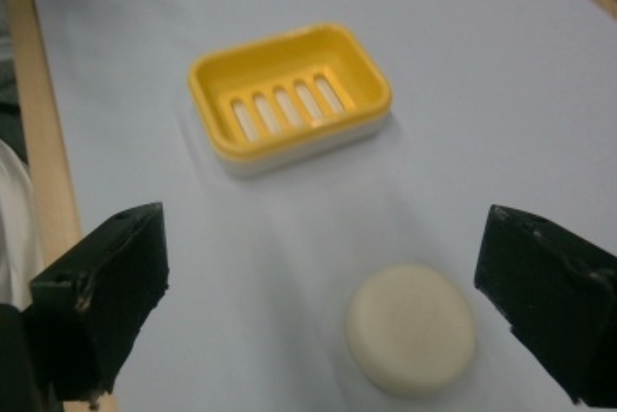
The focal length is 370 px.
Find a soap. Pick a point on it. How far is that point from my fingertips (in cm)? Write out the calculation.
Where the fingertips would meet: pixel (313, 227), depth ≈ 11.2 cm
Soap: pixel (408, 328), depth ≈ 18.6 cm
Ahead = object depth - fingertip depth = 18.6 - 11.2 = 7.4 cm
Right of the fingertips ≈ 5.4 cm
Down from the fingertips ≈ 5.5 cm
Straight-line distance = √(ahead² + right² + down²) = √(7.4² + 5.4² + 5.5²) = 10.7 cm
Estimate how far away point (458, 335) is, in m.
0.185
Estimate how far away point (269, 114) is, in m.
0.279
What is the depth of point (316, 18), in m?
0.345
